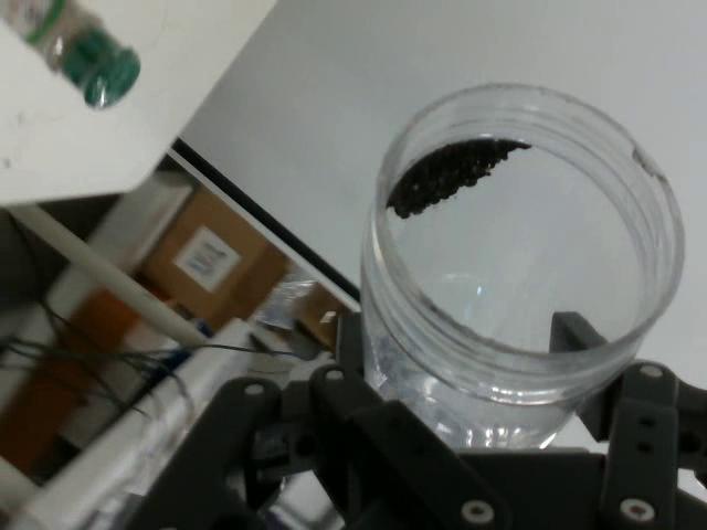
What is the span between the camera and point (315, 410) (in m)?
0.140

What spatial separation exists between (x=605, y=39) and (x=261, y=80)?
498mm

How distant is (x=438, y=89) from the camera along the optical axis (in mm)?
990

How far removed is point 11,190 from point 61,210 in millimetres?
743

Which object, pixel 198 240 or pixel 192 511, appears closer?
pixel 192 511

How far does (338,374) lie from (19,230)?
3.992 ft

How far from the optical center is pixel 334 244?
3.597 ft

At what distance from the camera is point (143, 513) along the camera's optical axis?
0.101 meters

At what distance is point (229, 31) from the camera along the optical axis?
70.2cm

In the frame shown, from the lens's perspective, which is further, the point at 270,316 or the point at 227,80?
the point at 270,316

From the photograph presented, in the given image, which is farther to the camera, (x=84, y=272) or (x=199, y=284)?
(x=199, y=284)

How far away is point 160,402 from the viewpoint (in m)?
0.873

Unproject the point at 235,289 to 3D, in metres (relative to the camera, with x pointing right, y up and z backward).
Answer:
(-0.236, -0.051, -1.334)

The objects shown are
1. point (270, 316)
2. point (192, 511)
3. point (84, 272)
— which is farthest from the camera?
point (270, 316)

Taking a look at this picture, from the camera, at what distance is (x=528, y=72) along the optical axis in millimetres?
945

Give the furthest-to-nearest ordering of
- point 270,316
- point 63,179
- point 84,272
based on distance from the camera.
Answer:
point 270,316 → point 84,272 → point 63,179

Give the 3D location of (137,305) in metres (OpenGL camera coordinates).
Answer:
(-0.361, -0.069, -1.118)

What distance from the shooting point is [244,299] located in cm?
133.7

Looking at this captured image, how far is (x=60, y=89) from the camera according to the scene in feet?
1.687

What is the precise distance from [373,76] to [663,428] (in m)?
0.940

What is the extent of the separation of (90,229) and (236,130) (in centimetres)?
39.7

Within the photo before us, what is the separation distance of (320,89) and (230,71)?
0.472 ft

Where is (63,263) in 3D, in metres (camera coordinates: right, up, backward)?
(-0.542, 0.002, -1.258)
